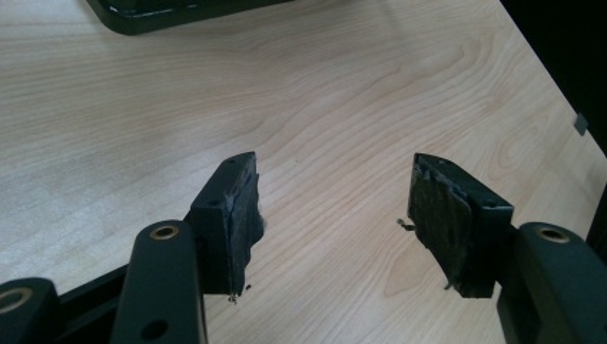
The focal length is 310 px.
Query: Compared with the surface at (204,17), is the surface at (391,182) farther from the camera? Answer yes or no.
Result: Yes
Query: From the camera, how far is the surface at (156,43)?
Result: 17.5 cm
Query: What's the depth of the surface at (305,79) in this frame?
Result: 22.0 cm
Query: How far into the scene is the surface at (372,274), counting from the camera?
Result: 19.0 cm
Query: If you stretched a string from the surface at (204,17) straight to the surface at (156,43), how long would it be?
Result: 3.8 cm
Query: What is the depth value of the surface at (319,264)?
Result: 17.5 cm
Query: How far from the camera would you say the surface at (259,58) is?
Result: 20.7 cm
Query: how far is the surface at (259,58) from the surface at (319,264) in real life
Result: 13.7 cm
